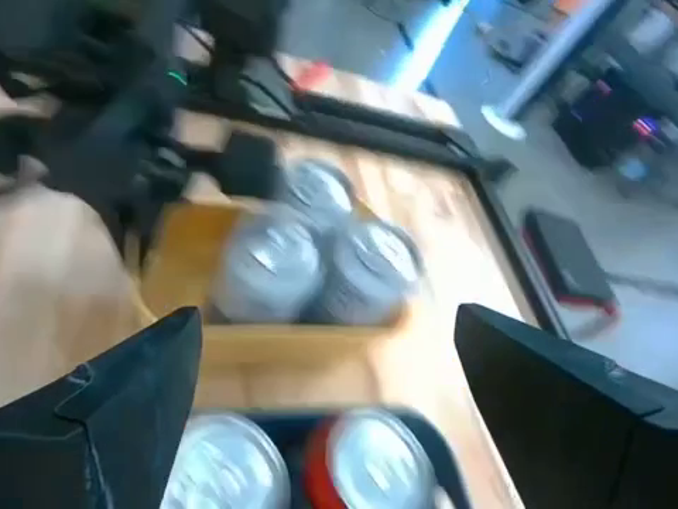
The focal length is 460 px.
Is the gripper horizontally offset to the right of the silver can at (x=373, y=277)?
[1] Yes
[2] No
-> [2] No
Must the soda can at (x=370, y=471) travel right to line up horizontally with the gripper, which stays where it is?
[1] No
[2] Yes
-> [1] No
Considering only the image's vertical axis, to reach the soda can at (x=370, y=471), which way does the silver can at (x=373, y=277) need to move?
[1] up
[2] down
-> [2] down
